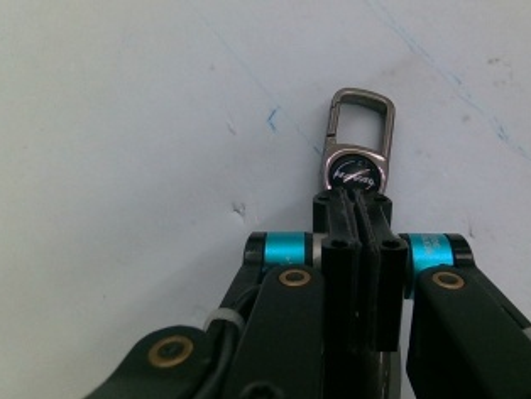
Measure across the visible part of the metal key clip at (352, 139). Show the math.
Actual span ≈ 2.1 cm
Opposite edges: (325, 136), (391, 144)
Span in pixels = √((391 - 325)² + (144 - 136)²) = 66 px
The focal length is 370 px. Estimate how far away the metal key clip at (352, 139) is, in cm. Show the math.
Depth = focal length · actual span / span in pixels = 370 · 2.1 / 66 = 11.8 cm
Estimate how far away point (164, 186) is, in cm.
12.0
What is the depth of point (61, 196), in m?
0.12
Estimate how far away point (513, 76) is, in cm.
13.1
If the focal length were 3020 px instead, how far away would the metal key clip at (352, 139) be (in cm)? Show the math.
Depth = focal length · actual span / span in pixels = 3020 · 2.1 / 66 = 96.1 cm
